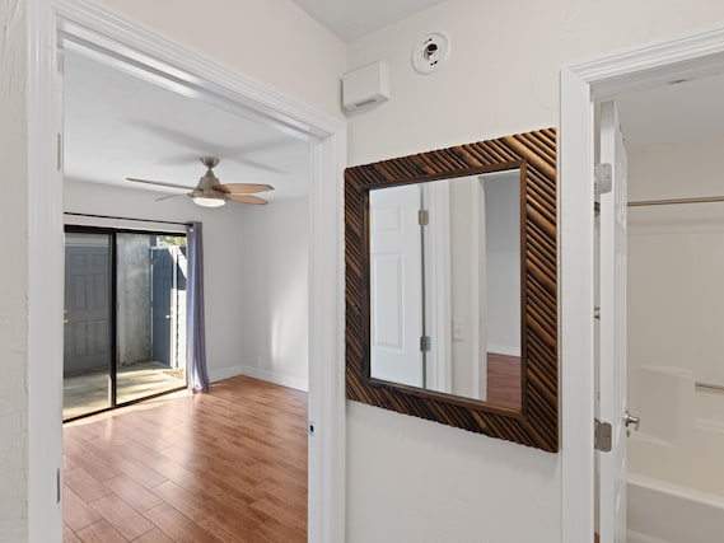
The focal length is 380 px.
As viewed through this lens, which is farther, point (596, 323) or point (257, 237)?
point (257, 237)

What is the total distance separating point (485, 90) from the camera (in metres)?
1.21

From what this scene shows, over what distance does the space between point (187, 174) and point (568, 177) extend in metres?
3.64

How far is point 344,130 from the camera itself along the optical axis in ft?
4.97

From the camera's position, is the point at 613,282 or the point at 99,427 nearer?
the point at 613,282

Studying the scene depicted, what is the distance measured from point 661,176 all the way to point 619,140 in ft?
5.57

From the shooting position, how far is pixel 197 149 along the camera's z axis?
9.73 ft

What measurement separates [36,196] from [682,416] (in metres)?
3.53

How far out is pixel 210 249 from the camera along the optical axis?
205 inches

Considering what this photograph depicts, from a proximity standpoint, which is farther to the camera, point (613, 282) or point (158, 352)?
point (158, 352)

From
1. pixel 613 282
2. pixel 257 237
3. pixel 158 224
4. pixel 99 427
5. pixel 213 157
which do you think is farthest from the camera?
pixel 257 237

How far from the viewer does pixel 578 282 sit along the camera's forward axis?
1062 mm

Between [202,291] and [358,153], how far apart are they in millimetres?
4022

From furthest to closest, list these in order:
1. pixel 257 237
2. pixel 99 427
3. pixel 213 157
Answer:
1. pixel 257 237
2. pixel 99 427
3. pixel 213 157

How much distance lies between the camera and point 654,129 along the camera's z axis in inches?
89.8

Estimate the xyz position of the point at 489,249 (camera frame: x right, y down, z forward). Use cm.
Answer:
(42, -7, 125)

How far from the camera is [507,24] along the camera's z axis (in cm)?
117

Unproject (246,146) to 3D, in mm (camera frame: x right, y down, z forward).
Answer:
(-871, -938, 2892)

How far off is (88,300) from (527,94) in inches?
181

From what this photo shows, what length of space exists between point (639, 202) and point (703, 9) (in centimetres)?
205

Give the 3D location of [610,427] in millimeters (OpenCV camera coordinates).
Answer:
(741, 468, 1134)

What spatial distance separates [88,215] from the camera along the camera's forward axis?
3997mm

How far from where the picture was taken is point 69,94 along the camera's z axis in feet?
6.54
